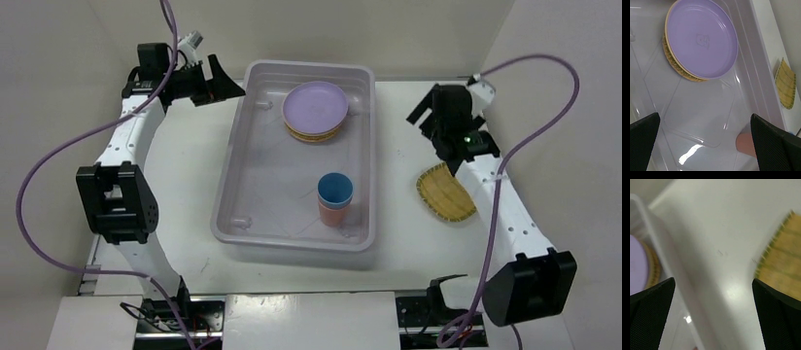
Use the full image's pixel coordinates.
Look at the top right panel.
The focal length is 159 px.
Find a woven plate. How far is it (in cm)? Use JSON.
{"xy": [786, 83], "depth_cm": 73.1}
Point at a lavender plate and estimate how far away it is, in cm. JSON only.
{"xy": [701, 38], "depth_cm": 39.6}
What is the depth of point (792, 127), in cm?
74.7
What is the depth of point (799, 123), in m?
0.80
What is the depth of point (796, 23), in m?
0.72
